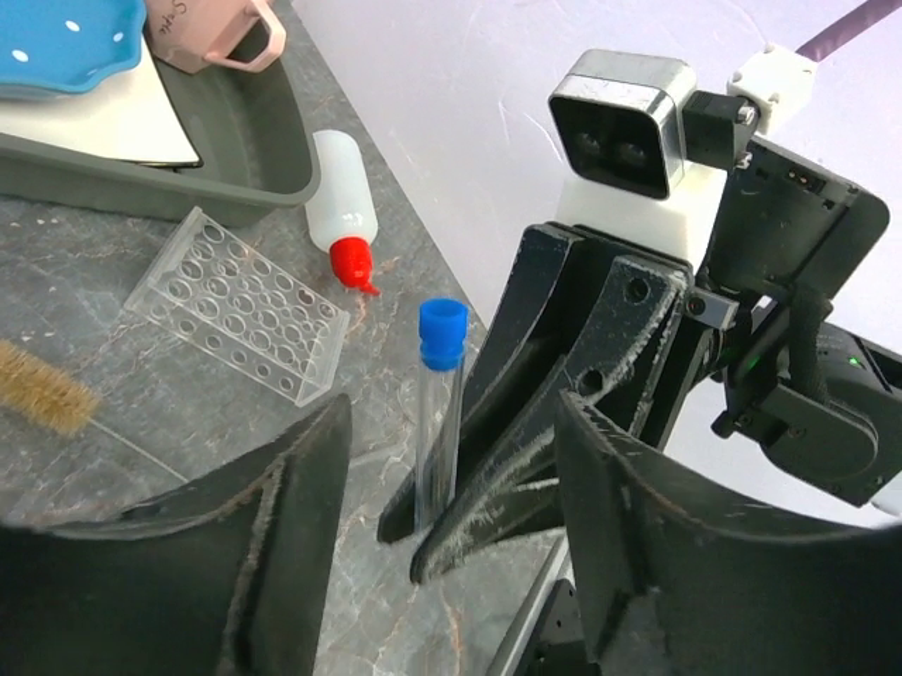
which closer to fingertip, the grey tray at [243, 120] or the red-capped squeeze bottle
Between the red-capped squeeze bottle and the grey tray, the end-of-arm tool is nearest to the red-capped squeeze bottle.
How far apart are the jaw tips and the blue-capped tube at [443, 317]?
The distance from the fingertips to the blue-capped tube is 0.026 meters.
